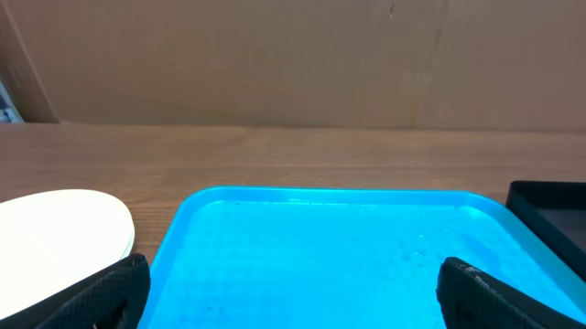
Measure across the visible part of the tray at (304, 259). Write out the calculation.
Physical size: about 41.0 cm
Edges: (156, 258), (558, 258)
Size in pixels = 558 - 156 = 402 px
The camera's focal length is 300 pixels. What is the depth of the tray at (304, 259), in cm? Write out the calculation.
Distance from the camera = focal length * physical size / size in pixels = 300 * 41.0 / 402 = 30.6 cm
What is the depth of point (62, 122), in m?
0.64
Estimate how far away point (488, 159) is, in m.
0.52
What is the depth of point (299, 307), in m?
0.26
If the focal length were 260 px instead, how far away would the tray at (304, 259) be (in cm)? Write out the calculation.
Distance from the camera = focal length * physical size / size in pixels = 260 * 41.0 / 402 = 26.5 cm
